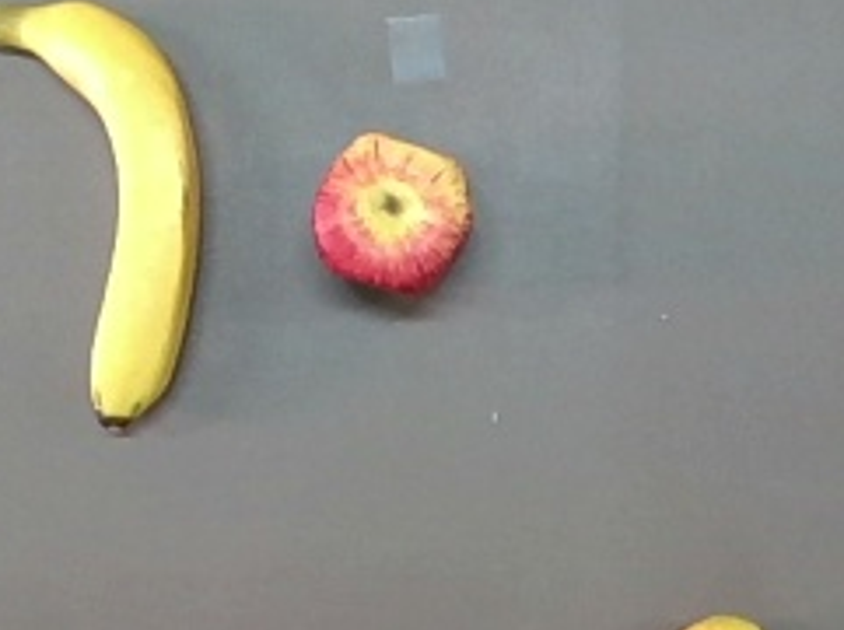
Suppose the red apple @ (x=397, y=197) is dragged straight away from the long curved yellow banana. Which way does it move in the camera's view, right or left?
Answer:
Right
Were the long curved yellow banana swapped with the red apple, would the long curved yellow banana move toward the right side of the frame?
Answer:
Yes
